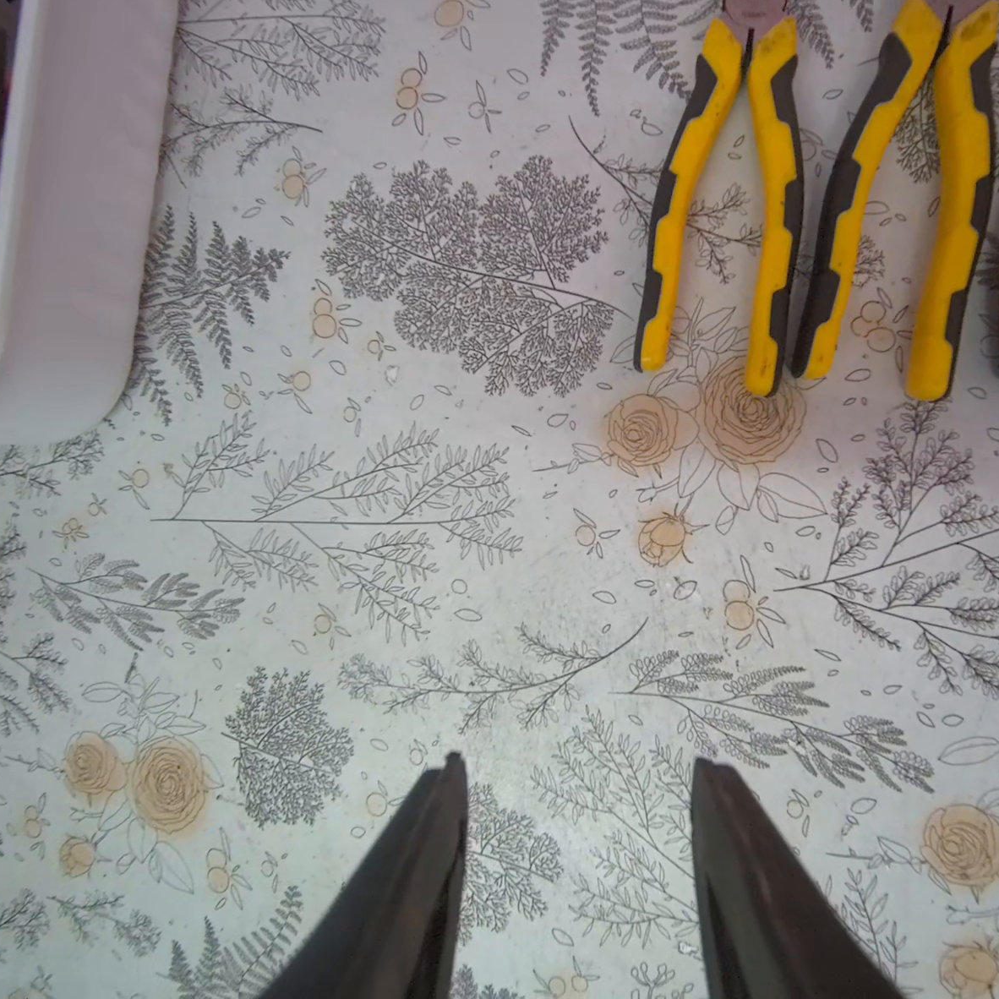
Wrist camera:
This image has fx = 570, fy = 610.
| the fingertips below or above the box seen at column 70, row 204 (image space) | below |
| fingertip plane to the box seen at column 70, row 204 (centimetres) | 17 |
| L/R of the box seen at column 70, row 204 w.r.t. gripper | left |
